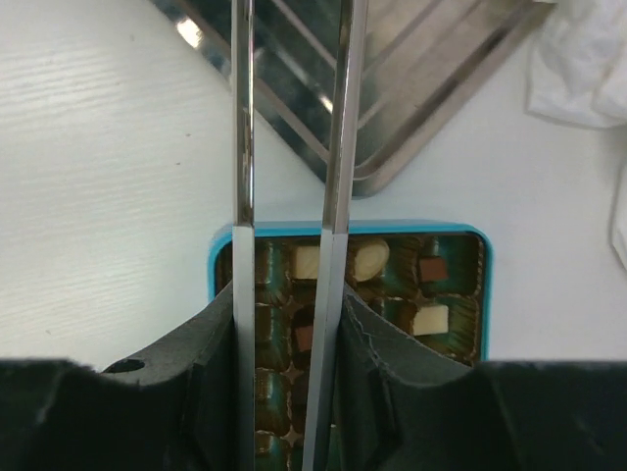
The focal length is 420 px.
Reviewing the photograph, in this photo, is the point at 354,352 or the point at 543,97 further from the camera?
the point at 543,97

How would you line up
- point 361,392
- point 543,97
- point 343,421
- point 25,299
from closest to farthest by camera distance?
point 361,392
point 343,421
point 25,299
point 543,97

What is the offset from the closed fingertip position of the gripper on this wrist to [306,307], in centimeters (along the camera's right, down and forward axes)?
(0.4, 3.0, 12.9)

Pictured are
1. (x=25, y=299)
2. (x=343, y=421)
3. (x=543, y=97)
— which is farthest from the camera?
(x=543, y=97)

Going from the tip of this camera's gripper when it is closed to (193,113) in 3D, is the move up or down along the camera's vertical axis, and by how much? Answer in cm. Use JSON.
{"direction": "up", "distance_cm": 9.9}

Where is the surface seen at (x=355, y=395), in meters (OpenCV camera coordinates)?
(0.008, 0.032, 0.084)

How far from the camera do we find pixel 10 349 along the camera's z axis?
26.9 cm

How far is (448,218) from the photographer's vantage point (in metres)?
0.334

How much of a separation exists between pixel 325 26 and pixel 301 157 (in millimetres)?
93

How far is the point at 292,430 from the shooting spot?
0.889 ft

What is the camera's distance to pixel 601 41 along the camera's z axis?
0.304 meters

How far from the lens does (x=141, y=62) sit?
27.0 cm

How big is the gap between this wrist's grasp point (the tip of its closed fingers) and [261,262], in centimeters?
12.5

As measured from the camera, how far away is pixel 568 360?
1.277 ft

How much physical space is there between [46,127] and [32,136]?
1.1 centimetres

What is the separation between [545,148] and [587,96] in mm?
46

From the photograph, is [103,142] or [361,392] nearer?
[361,392]

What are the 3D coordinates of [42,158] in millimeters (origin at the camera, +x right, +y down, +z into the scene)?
(-174, -49, 262)

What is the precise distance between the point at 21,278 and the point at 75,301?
0.037 m

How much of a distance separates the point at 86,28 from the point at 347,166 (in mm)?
248

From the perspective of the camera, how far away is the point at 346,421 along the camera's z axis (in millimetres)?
99

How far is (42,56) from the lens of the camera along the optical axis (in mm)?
256

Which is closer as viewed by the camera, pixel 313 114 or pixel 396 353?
pixel 396 353

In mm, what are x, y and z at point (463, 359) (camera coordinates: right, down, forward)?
(104, 86, 297)

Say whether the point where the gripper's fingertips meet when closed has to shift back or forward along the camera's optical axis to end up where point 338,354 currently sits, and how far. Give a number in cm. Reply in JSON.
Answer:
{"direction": "back", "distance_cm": 3.8}

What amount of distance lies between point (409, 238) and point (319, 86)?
12.3 centimetres

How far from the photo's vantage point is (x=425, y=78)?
1.039 ft
